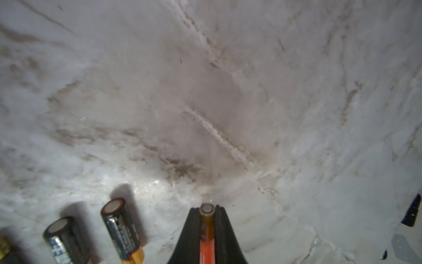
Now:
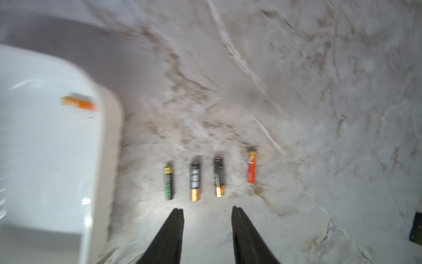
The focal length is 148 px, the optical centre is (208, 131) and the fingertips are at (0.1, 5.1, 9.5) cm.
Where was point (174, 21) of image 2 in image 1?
out of view
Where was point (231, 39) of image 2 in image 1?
out of view
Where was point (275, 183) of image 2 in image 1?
[239, 213]
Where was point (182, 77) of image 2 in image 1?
out of view
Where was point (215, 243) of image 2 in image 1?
out of view
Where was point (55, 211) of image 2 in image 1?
out of view
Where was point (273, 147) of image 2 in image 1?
[232, 159]
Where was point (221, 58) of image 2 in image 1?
out of view
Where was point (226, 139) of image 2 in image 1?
[129, 160]
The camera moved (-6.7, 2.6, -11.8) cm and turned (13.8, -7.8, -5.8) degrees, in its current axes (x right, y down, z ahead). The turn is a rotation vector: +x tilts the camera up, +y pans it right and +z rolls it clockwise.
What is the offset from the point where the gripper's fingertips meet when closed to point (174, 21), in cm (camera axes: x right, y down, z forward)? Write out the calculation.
In image 1: out of view, so can't triangulate
Depth by eye ≈ 19.6 cm
Right of the camera ≈ -4.4 cm
Down from the camera ≈ -13.6 cm
From the fingertips = (right, down, depth) - fingertips = (-4.4, -13.6, 19.6) - (0.1, 5.1, 9.5) = (-4.5, -18.7, 10.1) cm
Between the fingers? no
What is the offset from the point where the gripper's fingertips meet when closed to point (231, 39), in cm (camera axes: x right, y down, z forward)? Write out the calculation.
In image 1: out of view, so can't triangulate
Depth by eye ≈ 20.3 cm
Right of the camera ≈ 3.3 cm
Down from the camera ≈ -11.7 cm
From the fingertips = (right, down, depth) - fingertips = (3.3, -11.7, 20.3) - (0.1, 5.1, 9.5) = (3.2, -16.8, 10.8) cm
Between the fingers? no
